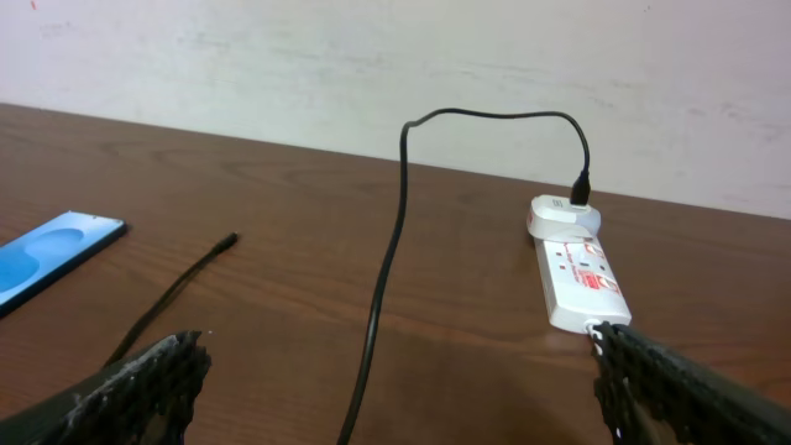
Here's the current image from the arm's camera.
Q1. I need the approach-axis distance from the fingertips to the white adapter at <583, 296>. Roughly is fine. Reply in plain English.
A1. Roughly 8 in ahead of the tips.

Q2. The distance from the gripper fingertips to the phone is what? Roughly is fine. Reply in plain English.
A2. About 16 in from the phone.

Q3. How far do the fingertips need to slide left or right to match up with the white adapter at <583, 296>? Roughly is fine. Reply in plain English.
A3. 6 in to the right, more or less.

